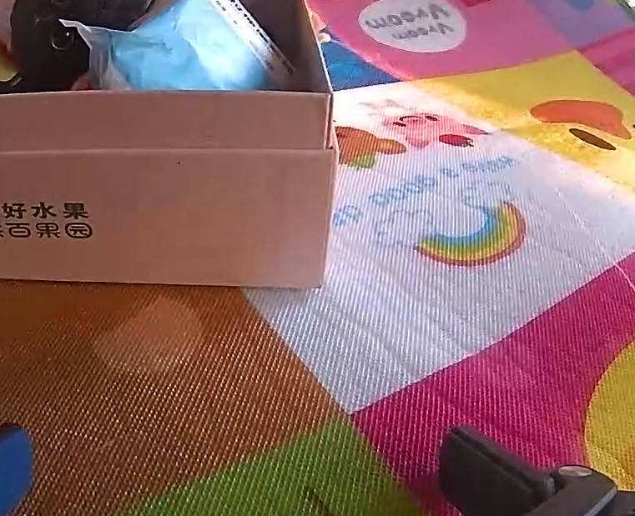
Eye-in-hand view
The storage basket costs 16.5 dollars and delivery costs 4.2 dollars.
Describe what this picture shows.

An open pale pink box holding a light blue packet and a dark object sits on a colorful patchwork mat with cartoon prints, with part of a black gripper at the lower right.

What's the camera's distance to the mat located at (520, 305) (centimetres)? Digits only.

20.8

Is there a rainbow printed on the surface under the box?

Yes, a rainbow is printed on one of the white patches.

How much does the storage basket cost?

The storage basket costs 16.5 dollars.

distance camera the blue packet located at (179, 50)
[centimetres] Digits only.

18.6

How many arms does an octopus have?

An octopus has eight arms.

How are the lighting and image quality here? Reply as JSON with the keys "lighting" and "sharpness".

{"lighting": "bright, with sunlit areas on the right", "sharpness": "slightly soft"}

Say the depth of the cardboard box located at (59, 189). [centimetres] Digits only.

17.6

